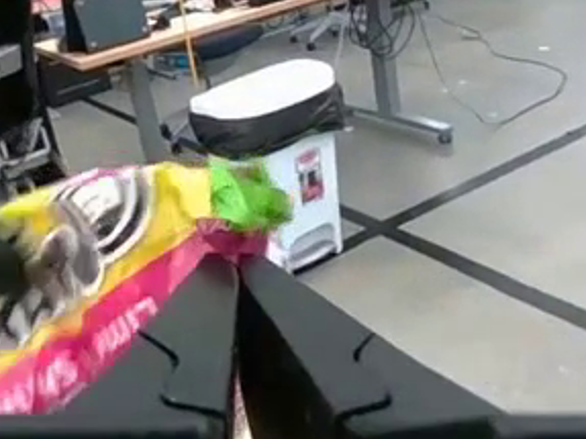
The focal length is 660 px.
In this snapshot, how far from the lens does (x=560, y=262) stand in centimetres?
206.6

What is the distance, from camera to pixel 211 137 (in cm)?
189.8

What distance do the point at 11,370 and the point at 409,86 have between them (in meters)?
3.591

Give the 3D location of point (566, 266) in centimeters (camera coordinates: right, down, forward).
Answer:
(74.6, 12.4, 204.4)

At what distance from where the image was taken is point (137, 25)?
6.913 feet

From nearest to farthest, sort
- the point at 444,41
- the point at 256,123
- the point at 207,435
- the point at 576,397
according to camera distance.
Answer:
1. the point at 207,435
2. the point at 576,397
3. the point at 256,123
4. the point at 444,41

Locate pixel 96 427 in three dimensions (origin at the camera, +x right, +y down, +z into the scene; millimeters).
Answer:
(-10, 11, 35)

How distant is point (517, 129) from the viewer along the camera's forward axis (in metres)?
2.897

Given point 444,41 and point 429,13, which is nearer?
point 444,41

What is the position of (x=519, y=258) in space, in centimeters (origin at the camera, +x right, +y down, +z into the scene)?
(64.2, 10.6, 210.2)

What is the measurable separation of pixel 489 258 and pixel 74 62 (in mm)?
1407

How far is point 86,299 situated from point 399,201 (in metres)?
2.429

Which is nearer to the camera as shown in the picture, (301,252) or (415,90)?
(301,252)

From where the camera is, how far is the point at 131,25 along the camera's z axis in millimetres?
2097

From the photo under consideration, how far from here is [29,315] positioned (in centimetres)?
12.6

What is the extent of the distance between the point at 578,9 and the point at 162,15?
3035mm

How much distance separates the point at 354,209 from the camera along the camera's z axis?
2495 millimetres

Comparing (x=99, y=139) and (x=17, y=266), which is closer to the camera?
(x=17, y=266)

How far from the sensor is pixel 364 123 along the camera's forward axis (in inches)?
126.89

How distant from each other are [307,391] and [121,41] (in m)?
2.185

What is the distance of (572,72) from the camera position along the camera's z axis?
338.4cm

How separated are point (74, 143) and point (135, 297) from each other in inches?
137.66

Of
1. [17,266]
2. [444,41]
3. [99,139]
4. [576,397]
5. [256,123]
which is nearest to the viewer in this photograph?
[17,266]
